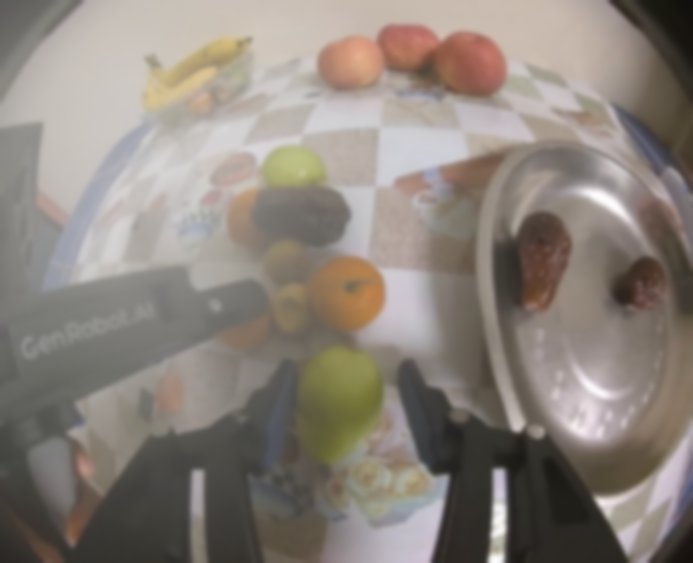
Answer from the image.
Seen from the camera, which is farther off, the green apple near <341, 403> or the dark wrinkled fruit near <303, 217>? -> dark wrinkled fruit
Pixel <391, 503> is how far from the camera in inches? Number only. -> 4.1
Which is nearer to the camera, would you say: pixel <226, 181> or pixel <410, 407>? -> pixel <410, 407>
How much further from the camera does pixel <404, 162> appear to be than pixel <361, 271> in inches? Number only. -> 1.8
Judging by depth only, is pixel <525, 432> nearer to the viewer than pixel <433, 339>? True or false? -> True.
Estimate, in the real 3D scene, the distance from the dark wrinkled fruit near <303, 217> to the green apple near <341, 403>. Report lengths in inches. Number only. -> 3.6
